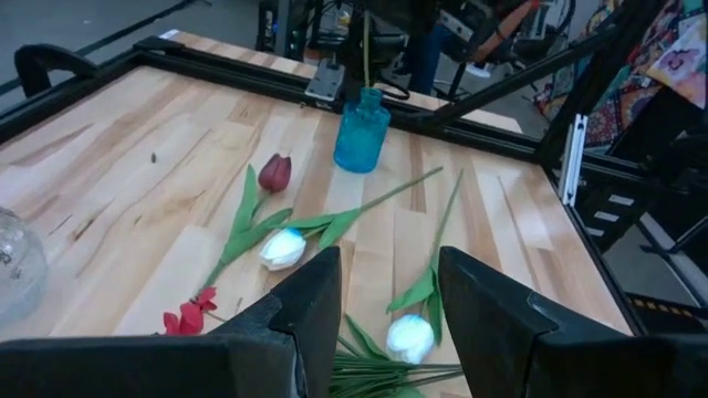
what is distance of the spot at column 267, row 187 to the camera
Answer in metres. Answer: Somewhere near 0.418 m.
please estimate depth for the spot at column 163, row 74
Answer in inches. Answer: It's roughly 23.2 in from the lens.
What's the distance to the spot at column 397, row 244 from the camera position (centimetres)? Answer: Roughly 41.5 cm from the viewpoint.
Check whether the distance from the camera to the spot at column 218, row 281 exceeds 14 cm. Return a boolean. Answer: True
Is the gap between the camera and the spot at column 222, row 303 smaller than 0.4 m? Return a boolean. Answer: True
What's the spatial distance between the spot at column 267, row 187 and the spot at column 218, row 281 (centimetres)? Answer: I get 13.1 cm.
